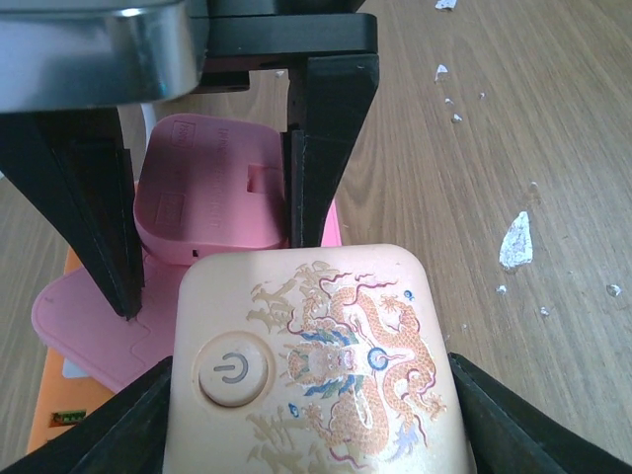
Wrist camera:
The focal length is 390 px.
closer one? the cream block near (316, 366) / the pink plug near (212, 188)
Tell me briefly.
The cream block, I think.

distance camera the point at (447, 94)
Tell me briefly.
Approximately 218 mm.

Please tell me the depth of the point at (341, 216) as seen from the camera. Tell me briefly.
Estimated at 203 mm.

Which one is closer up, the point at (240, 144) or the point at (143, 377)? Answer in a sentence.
It looks like the point at (143, 377) is nearer.

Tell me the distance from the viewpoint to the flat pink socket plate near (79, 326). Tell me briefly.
135 mm.

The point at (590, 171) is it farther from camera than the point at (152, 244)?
yep

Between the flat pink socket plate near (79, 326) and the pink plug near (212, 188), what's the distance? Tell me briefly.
Somewhere around 67 mm.

